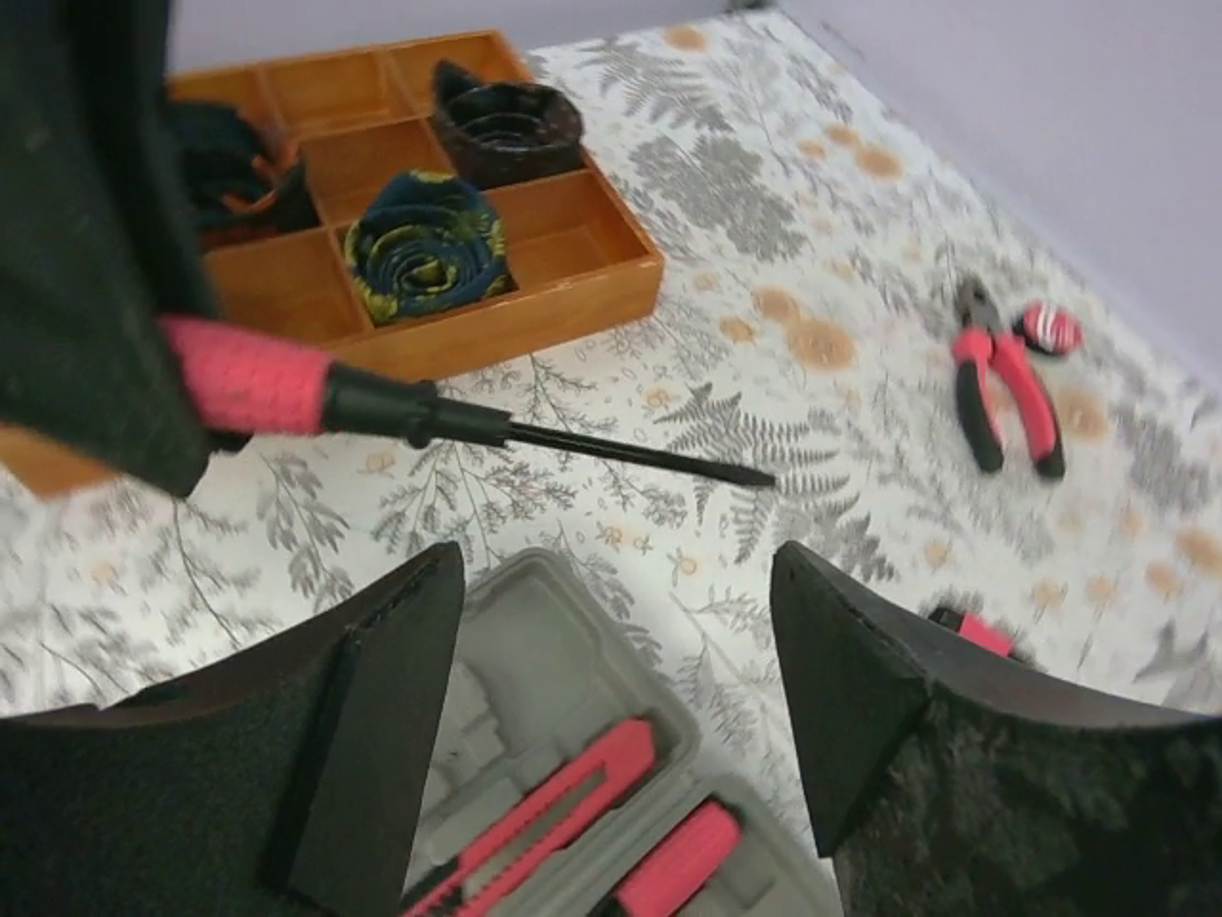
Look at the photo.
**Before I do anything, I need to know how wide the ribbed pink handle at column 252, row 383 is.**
2.8 cm

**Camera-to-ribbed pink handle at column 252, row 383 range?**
15.6 cm

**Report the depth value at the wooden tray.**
52.4 cm

